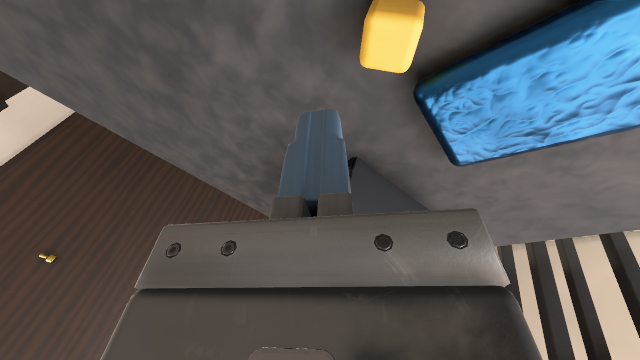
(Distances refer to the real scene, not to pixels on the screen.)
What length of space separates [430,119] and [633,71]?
13.6 centimetres

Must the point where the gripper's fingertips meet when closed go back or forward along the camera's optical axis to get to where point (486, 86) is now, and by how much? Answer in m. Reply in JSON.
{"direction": "forward", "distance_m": 0.079}

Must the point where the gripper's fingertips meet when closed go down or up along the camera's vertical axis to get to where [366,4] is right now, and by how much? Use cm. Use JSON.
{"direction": "up", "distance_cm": 13.4}

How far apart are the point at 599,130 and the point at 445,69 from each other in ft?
0.47

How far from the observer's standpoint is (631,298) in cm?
41.8

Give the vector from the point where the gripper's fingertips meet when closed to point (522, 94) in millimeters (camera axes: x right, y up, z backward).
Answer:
(172, 51, -76)

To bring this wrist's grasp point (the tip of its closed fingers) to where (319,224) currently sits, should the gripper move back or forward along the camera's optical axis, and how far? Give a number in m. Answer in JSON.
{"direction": "back", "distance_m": 0.061}

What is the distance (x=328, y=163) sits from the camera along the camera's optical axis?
0.09m

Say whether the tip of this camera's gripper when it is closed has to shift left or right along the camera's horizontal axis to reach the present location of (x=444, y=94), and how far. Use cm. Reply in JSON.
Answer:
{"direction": "right", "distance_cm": 11.5}

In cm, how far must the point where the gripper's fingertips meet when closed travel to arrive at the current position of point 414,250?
8.3

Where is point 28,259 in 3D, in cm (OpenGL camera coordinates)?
(-137.2, -37.4, -112.4)

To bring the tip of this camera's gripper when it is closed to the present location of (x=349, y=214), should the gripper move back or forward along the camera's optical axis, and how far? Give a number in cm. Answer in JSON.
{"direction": "back", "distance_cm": 5.5}

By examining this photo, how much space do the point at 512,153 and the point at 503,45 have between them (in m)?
0.12

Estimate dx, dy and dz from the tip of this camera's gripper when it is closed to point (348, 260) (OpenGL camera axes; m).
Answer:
(0.005, -0.043, 0.069)

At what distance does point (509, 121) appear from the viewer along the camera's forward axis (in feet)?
0.75

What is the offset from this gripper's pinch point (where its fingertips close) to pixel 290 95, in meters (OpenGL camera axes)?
(-0.041, 0.090, -0.187)

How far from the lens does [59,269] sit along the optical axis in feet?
3.83

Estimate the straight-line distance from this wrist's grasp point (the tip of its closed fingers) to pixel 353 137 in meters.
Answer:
0.22

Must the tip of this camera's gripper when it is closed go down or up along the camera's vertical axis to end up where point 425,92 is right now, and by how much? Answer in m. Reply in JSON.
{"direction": "up", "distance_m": 0.063}

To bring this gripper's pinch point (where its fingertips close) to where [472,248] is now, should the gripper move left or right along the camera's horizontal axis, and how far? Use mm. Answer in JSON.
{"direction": "right", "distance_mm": 34}
